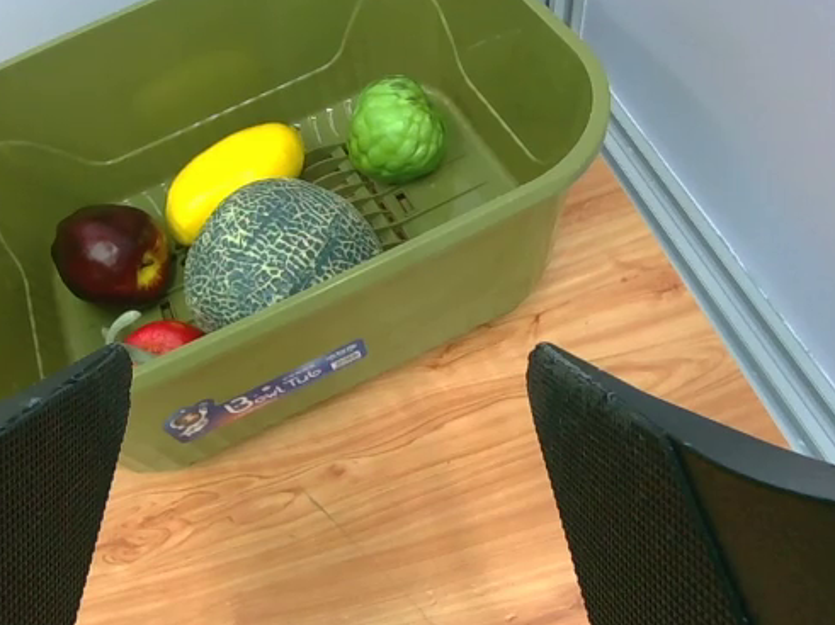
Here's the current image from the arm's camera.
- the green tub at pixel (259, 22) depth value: 19 inches
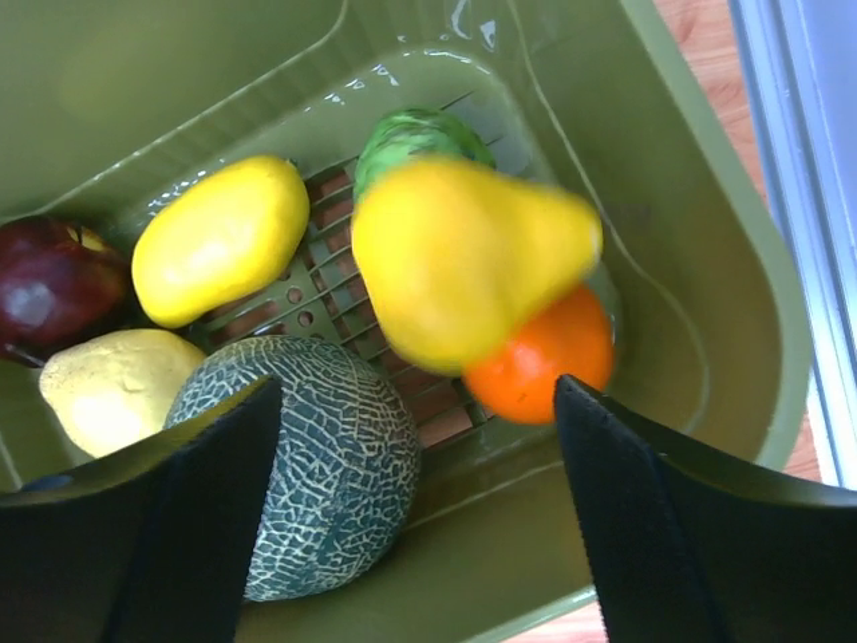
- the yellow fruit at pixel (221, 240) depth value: 11 inches
